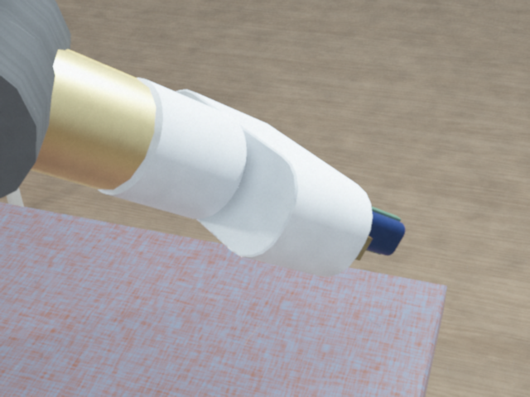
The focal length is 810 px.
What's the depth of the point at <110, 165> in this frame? 32.7 centimetres
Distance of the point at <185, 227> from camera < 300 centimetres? yep
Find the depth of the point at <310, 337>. 57.0 centimetres
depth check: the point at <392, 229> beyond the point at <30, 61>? yep
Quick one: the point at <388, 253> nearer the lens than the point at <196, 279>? yep
